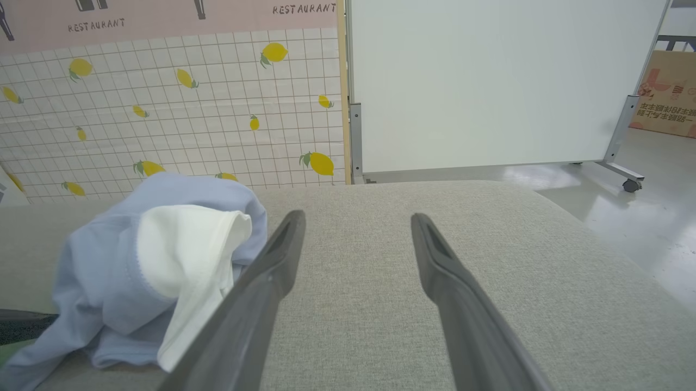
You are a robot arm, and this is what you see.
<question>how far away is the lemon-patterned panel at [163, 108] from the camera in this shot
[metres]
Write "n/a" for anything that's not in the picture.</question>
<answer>Depth: 0.833 meters.</answer>
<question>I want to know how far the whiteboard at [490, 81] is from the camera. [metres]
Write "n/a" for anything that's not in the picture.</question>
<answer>Maybe 1.004 meters.</answer>
